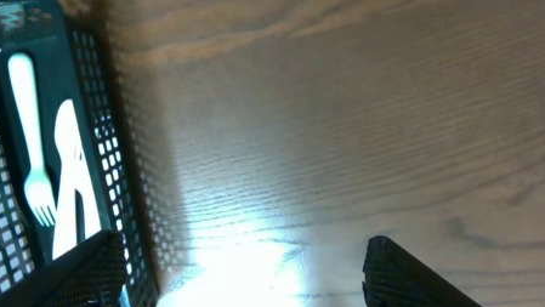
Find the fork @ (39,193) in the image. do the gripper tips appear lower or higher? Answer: Lower
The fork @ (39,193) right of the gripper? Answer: No
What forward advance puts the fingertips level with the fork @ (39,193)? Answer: 218 mm
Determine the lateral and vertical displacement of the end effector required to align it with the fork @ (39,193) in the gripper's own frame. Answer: Left by 182 mm, down by 134 mm
